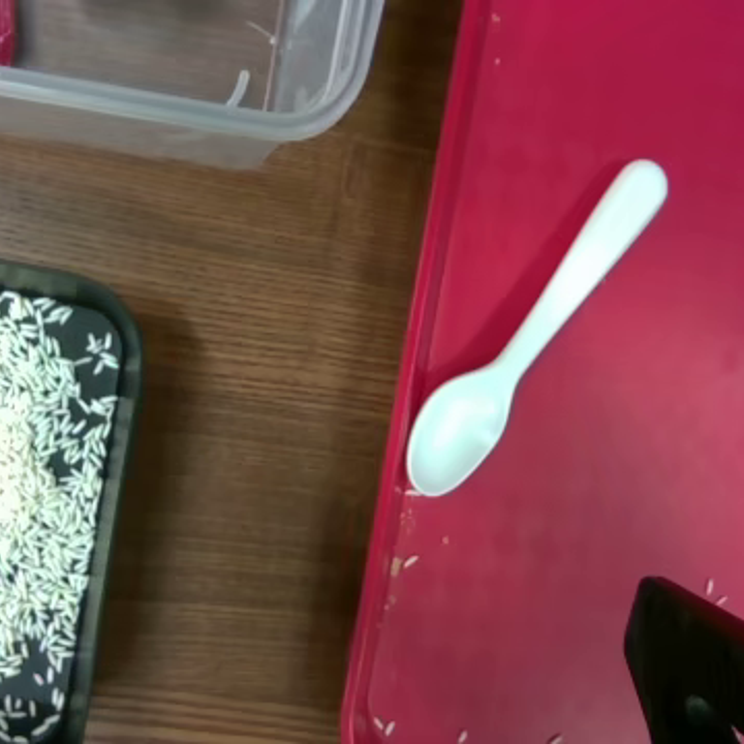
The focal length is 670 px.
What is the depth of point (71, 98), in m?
0.182
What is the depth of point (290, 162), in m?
0.248
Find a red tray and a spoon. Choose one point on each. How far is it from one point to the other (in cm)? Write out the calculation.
Red tray: pixel (728, 453), depth ~ 29.2 cm
Spoon: pixel (461, 420), depth ~ 26.0 cm
Gap in the image plane ~ 12.6 cm
Depth gap = 29.2 - 26.0 = 3.2 cm
Total distance = sqrt(gap in the image plane**2 + depth gap**2) = sqrt(12.6**2 + 3.2**2) = 13.0 cm
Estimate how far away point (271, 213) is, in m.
0.249
